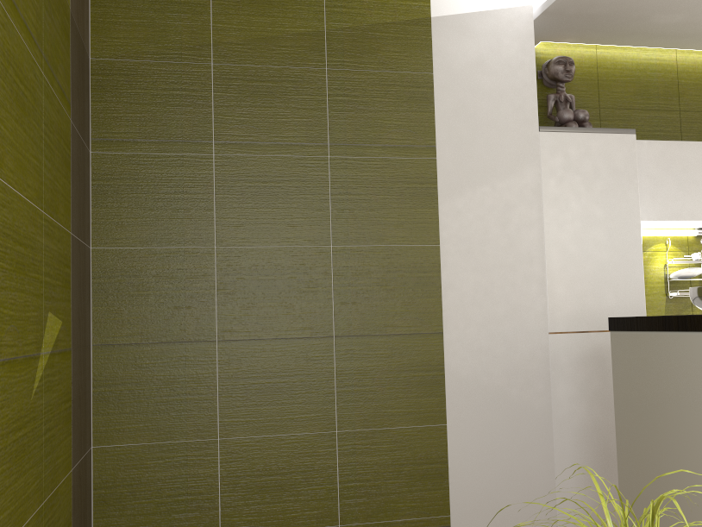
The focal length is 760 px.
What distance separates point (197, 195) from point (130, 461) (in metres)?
1.17

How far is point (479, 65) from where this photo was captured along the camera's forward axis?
3725 millimetres

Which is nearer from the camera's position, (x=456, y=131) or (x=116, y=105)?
(x=116, y=105)

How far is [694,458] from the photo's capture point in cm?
249

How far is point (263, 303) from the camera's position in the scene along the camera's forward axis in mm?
3418

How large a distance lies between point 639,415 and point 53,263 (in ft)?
6.91

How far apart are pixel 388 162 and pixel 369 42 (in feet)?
1.89

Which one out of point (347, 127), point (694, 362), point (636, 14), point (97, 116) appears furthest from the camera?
point (636, 14)

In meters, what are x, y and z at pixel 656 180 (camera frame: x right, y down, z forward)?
(1.62, -0.44, 4.02)

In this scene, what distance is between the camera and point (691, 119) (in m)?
4.48

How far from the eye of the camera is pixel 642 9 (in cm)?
381

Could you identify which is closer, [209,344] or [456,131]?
[209,344]

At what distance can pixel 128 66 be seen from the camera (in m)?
3.39

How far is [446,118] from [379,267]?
2.62 ft

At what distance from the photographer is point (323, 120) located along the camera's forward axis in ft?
11.6

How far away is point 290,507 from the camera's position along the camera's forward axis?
11.0 ft

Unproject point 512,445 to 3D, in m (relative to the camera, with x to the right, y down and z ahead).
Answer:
(0.77, 0.86, 3.60)

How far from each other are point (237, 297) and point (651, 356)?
173 centimetres

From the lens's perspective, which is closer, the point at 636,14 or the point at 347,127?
the point at 347,127

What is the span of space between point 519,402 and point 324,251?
118 cm

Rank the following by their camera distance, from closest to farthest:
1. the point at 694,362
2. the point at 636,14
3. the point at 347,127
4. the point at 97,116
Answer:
1. the point at 694,362
2. the point at 97,116
3. the point at 347,127
4. the point at 636,14

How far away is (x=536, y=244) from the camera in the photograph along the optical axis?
371 centimetres

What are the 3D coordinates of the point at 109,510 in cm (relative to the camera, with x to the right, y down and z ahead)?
(-101, 103, 322)
